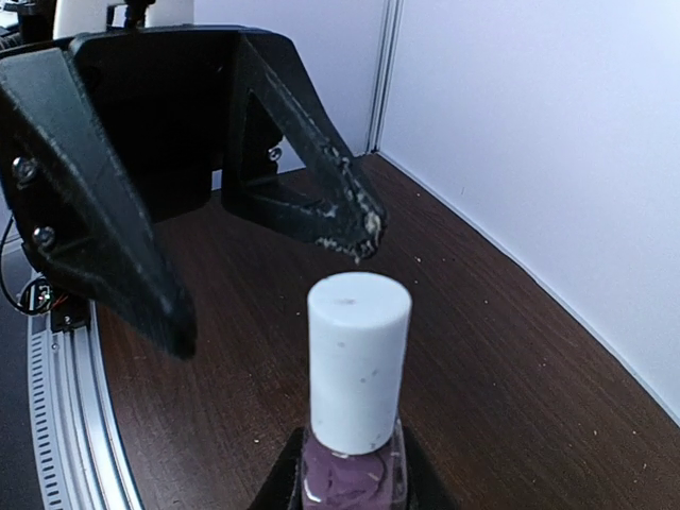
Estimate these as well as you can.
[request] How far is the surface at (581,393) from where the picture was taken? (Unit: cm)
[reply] 43.8
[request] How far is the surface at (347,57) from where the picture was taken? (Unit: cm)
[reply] 76.4
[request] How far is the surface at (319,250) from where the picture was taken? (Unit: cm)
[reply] 61.6
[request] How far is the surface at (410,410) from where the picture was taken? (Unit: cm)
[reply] 41.5
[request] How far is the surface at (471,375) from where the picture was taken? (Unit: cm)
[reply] 45.8
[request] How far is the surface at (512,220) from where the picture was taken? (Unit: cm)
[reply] 65.8
